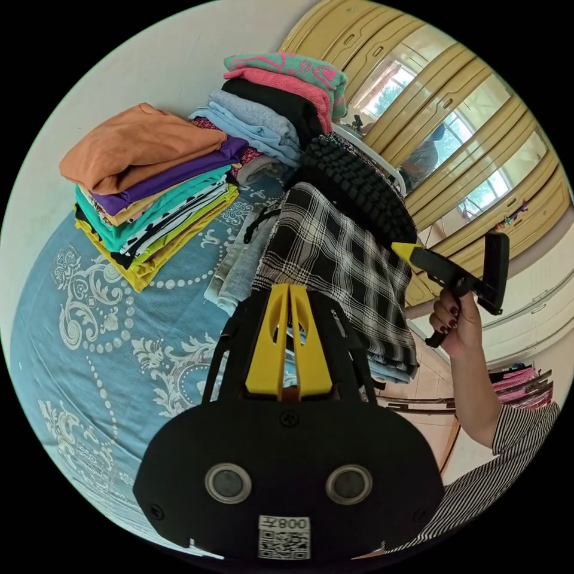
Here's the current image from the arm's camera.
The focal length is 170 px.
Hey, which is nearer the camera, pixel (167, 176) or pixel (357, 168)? Pixel (167, 176) is closer.
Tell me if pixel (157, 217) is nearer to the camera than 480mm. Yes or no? Yes.
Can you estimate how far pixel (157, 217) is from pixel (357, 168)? I'd say 508mm.
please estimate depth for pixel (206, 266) Roughly 361mm from the viewpoint.
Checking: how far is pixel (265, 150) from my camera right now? About 391mm.
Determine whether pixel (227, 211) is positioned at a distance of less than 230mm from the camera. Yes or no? No.
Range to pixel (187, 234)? Around 362mm.
